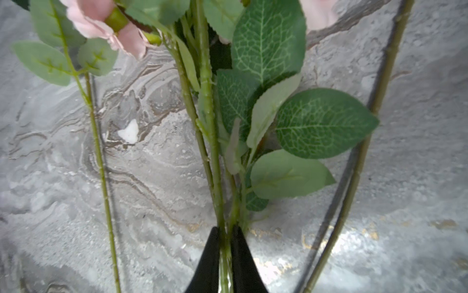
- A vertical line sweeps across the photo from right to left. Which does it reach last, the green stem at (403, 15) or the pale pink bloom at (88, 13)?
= the pale pink bloom
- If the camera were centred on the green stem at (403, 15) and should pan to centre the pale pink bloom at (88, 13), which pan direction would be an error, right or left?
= right
